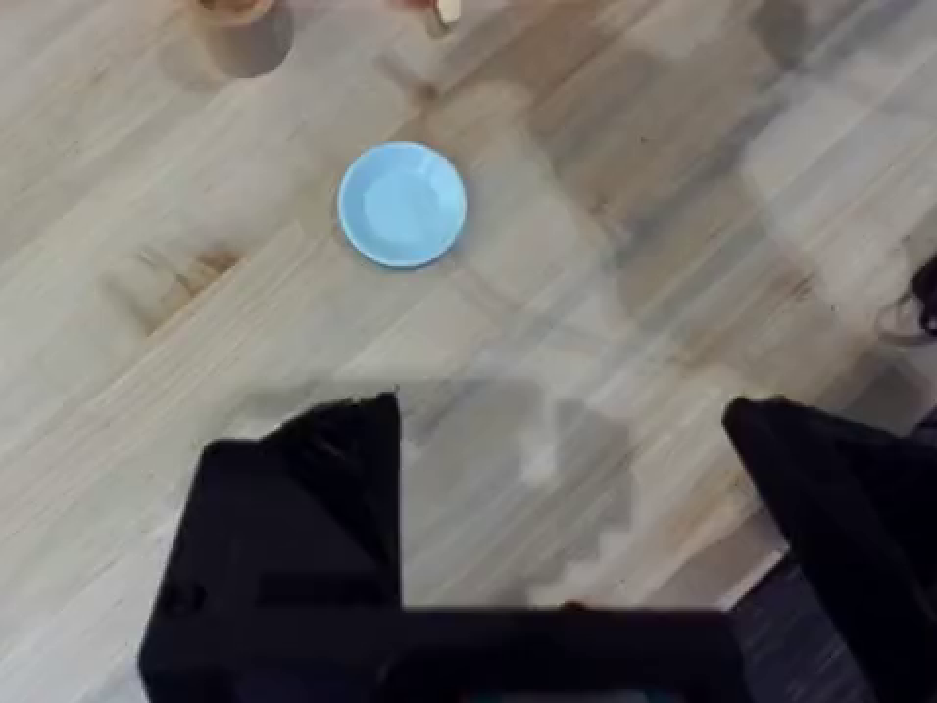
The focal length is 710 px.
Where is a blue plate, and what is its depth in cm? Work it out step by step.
Location: (400, 192)
Endpoints: (338, 205), (465, 205)
Apparent size = 465 - 338 = 127 px
Real size ≈ 7.8 cm
Distance = focal length * real size / apparent size = 710 * 7.8 / 127 = 43.6 cm
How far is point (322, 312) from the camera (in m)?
0.439
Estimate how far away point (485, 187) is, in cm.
45.4
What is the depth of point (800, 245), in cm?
46.3
